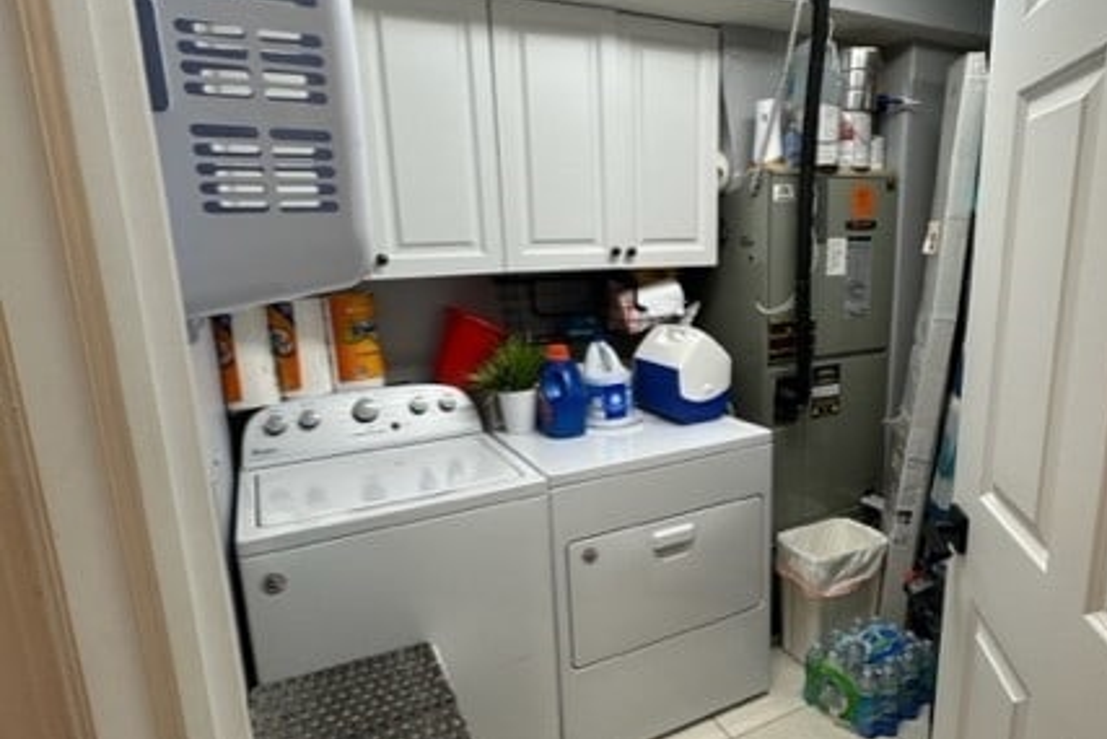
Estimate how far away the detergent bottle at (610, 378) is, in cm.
197.5
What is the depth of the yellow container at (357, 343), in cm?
191.5
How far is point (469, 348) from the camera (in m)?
2.104
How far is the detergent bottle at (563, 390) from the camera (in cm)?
188.2
